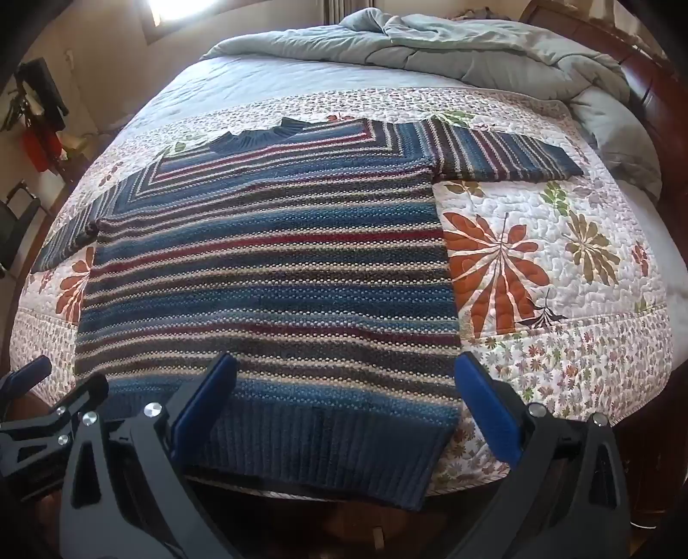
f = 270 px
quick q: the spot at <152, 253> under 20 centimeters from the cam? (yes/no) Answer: No
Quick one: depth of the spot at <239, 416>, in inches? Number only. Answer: 7.9
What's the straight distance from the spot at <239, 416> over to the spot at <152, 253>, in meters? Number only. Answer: 0.244
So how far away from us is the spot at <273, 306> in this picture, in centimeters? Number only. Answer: 25.1
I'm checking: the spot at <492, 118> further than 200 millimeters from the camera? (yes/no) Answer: Yes
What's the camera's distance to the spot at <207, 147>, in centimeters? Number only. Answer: 41.1
